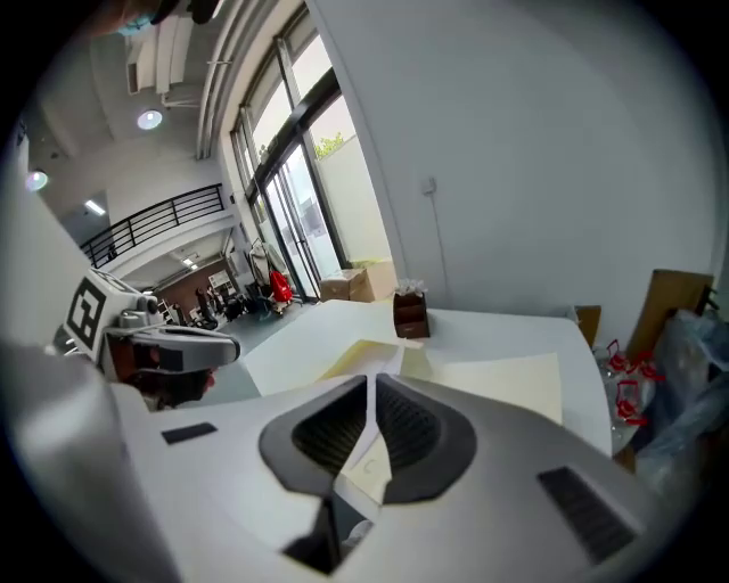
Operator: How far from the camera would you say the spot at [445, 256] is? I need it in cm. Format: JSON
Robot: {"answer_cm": 101.9}
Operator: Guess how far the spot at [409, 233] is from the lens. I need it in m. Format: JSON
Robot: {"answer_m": 1.114}
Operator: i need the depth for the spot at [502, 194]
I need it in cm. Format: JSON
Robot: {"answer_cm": 66.5}
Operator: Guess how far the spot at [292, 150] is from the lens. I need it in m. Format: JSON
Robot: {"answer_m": 1.907}
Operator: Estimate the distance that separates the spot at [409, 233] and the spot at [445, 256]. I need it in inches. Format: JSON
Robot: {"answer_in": 11.3}
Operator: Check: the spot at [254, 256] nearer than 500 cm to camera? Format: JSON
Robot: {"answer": true}
